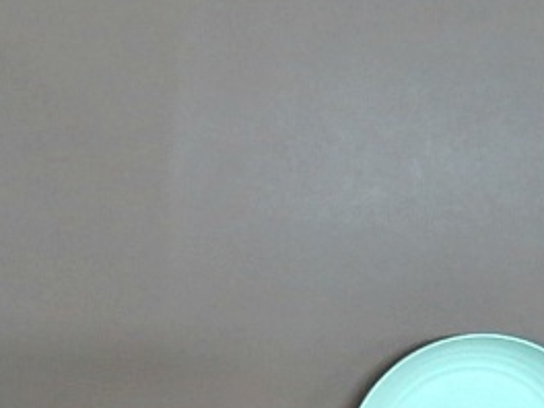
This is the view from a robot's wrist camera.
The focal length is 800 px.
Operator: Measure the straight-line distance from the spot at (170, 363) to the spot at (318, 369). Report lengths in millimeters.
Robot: about 124 mm
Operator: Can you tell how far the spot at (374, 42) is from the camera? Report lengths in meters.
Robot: about 0.667 m
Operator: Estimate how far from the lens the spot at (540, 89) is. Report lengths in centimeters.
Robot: about 66.5 cm
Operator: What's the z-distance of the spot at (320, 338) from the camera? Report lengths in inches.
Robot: about 25.8 in
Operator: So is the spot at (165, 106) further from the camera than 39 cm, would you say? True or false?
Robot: true
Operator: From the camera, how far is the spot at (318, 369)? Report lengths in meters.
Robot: about 0.654 m
